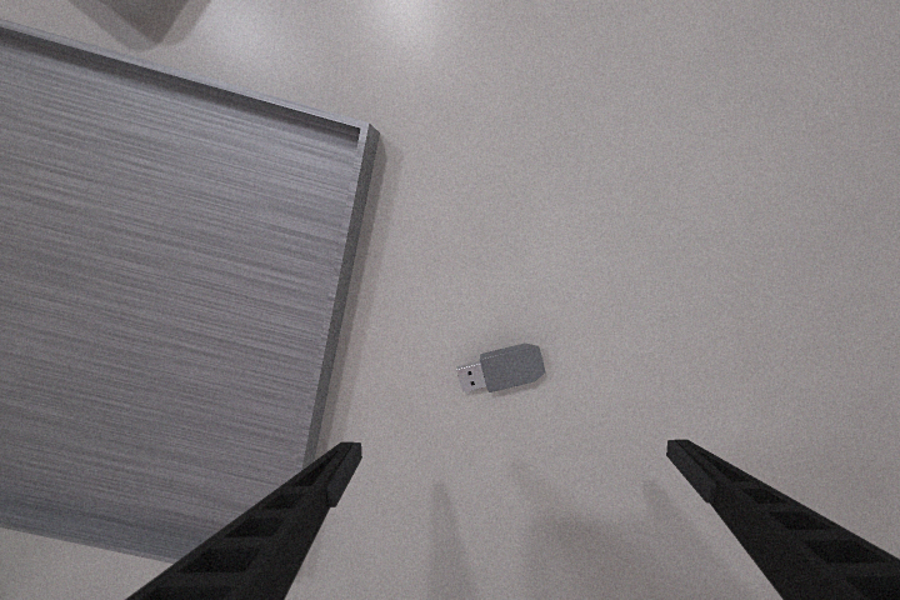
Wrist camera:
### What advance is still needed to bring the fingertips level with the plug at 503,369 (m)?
That'd be 0.064 m.

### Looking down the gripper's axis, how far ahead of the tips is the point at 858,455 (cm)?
That'd be 7.0 cm.

